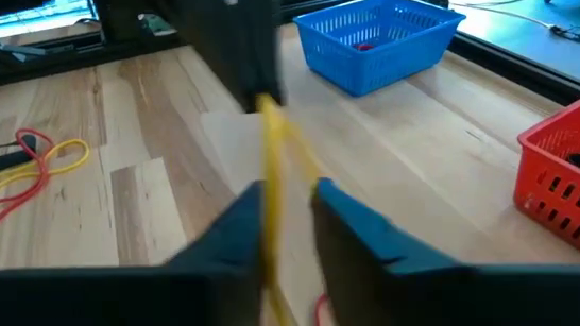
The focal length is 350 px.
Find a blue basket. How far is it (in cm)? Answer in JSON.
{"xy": [388, 21], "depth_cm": 44.2}
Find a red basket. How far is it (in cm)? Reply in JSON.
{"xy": [556, 186], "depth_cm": 20.1}
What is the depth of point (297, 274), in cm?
20.7
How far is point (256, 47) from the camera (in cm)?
8.0
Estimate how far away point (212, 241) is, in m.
0.064
